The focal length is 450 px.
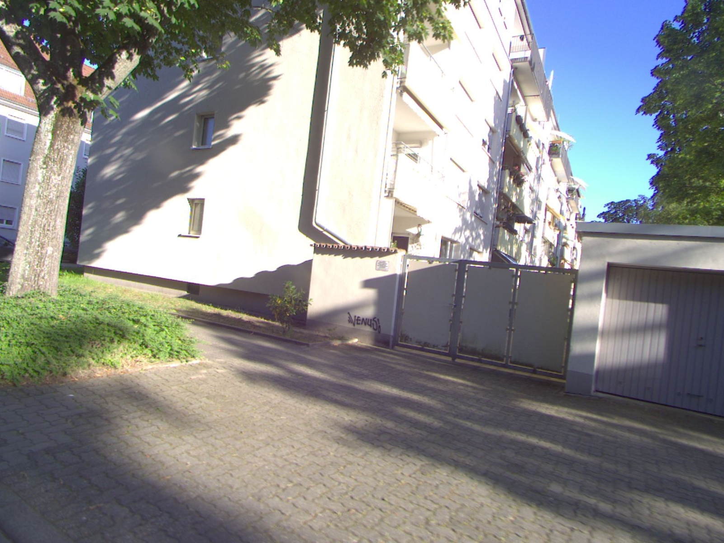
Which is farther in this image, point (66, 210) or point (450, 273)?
point (450, 273)

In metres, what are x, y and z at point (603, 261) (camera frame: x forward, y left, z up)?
(6.73, -3.62, 0.14)

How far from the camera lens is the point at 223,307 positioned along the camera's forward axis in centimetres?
1343

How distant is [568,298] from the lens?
7729 millimetres

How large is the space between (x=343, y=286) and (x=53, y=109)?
19.6ft

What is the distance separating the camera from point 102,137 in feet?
56.0

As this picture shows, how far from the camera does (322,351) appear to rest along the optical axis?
784cm

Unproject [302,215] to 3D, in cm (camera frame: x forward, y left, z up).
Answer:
(1219, 160, 147)

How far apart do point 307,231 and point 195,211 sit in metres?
4.85

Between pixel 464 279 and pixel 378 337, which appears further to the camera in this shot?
pixel 378 337

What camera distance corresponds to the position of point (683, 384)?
20.9 feet

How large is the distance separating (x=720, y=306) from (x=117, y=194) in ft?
57.6

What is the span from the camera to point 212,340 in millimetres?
7801

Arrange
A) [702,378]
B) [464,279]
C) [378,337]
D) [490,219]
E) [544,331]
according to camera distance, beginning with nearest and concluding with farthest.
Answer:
[702,378], [544,331], [464,279], [378,337], [490,219]

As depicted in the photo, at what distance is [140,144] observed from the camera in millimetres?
15861

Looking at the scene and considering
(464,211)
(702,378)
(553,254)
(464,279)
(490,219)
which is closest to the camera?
(702,378)

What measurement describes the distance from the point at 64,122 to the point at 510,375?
7.61 m

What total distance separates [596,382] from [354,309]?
15.7ft

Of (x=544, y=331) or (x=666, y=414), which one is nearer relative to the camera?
(x=666, y=414)

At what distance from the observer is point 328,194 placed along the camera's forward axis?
11.8 meters

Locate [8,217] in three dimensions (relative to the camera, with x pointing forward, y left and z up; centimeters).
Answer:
(3166, 2522, 370)

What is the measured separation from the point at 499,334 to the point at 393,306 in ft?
7.18

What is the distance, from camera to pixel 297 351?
7658 mm
